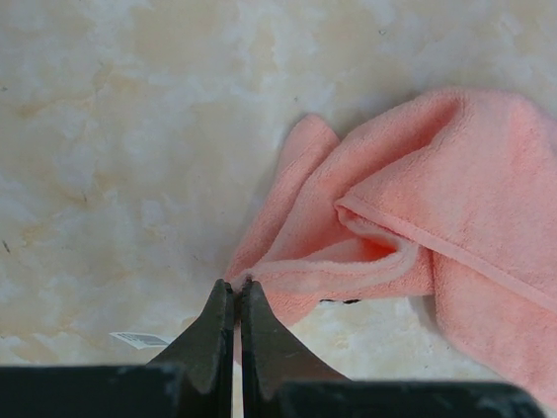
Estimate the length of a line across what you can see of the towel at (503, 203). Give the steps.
Real span ≈ 14.7 cm
Edge pixels: (450, 340), (540, 110)
Apparent span = √((540 - 450)² + (340 - 110)²) = 247 px
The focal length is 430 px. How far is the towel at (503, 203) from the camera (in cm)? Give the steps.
Distance = focal length · real span / apparent span = 430 · 14.7 / 247 = 25.6 cm
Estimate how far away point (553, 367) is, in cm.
27.0
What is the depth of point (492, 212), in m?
0.26
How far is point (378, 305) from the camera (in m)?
0.26
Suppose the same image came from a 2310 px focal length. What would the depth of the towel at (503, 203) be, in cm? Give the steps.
Distance = focal length · real span / apparent span = 2310 · 14.7 / 247 = 137.5 cm
